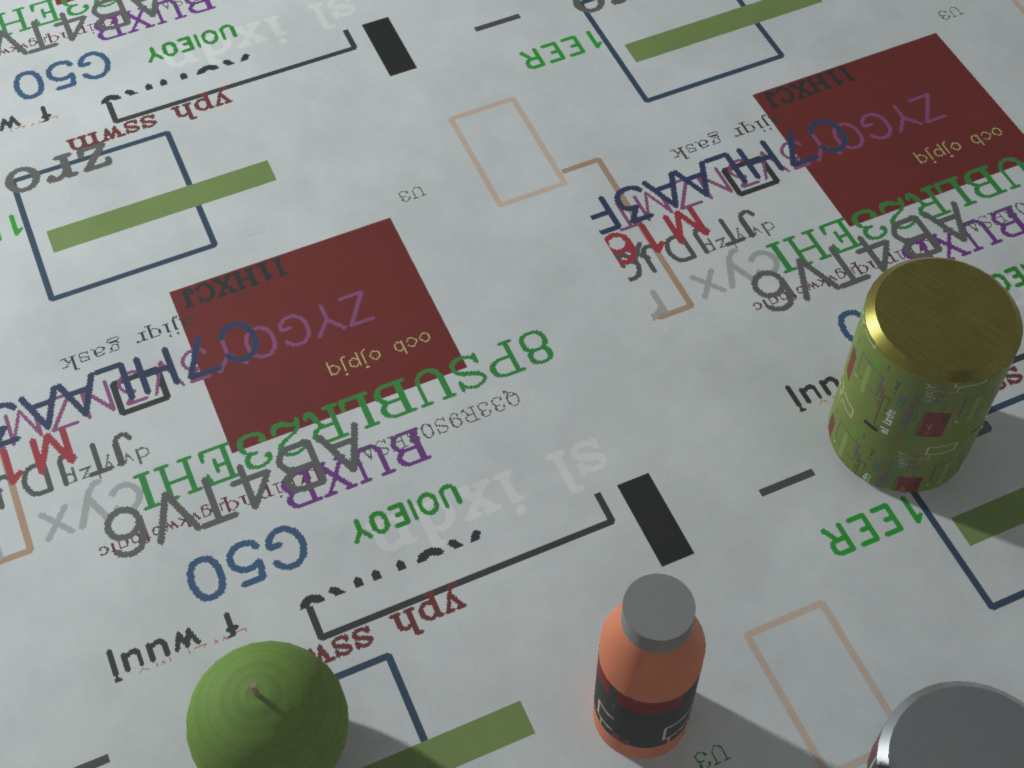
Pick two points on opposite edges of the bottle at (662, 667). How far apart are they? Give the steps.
True size ≈ 4.4 cm
Edge pixels: (598, 660), (700, 672)
Size in the image = √((700 - 598)² + (672 - 660)²) = 103 px
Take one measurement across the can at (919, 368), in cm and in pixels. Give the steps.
True size ≈ 12.4 cm
Edge pixels: (866, 480), (970, 265)
Size in the image = √((970 - 866)² + (480 - 265)²) = 239 px
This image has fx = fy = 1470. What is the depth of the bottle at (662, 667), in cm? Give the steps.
Depth = focal length × true size / size in the image = 1470 × 4.4 / 103 = 62.8 cm
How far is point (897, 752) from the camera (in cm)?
65.1
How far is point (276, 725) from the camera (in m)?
0.630
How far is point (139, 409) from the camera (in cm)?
79.7
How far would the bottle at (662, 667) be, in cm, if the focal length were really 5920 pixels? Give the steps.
Depth = focal length × true size / size in the image = 5920 × 4.4 / 103 = 252.9 cm
